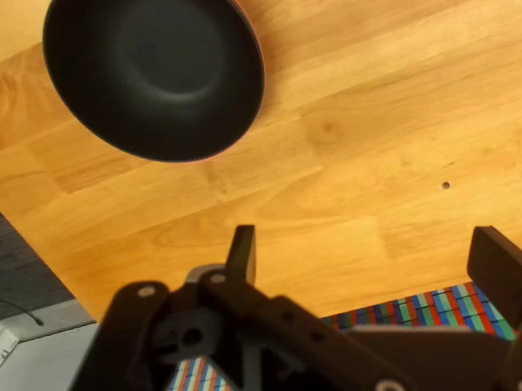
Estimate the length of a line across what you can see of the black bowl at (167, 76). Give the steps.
True span ≈ 18.0 cm
Edges: (51, 81), (263, 81)
Span in pixels = 263 - 51 = 212 px
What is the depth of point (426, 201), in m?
0.462
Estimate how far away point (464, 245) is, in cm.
49.2
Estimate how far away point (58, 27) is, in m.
0.319
